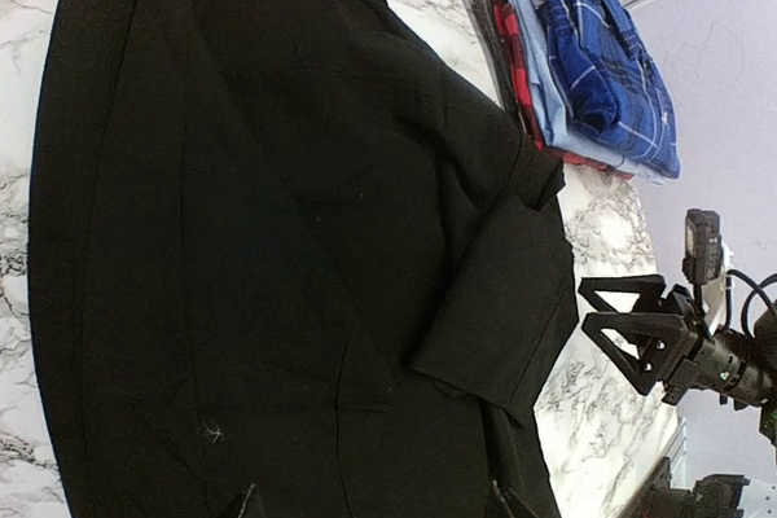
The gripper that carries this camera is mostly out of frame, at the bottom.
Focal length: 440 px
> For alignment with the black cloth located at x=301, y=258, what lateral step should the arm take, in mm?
Approximately 38 millimeters left.
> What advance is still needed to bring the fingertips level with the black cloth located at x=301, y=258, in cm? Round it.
Close to 15 centimeters.
